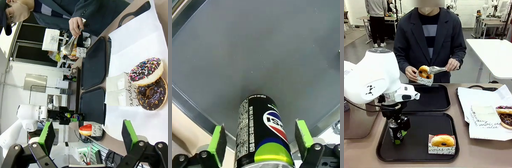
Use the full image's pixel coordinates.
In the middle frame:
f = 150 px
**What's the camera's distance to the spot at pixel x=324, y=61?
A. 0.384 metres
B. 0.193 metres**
B

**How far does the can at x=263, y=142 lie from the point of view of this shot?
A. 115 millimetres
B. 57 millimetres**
A

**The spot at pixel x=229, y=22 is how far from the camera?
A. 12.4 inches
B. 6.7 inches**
B

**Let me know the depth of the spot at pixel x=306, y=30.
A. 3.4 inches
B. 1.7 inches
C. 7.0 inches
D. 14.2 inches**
C

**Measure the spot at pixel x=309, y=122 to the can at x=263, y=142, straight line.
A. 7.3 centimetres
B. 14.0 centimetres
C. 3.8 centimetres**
B

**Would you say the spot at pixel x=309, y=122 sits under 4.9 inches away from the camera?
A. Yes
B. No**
B

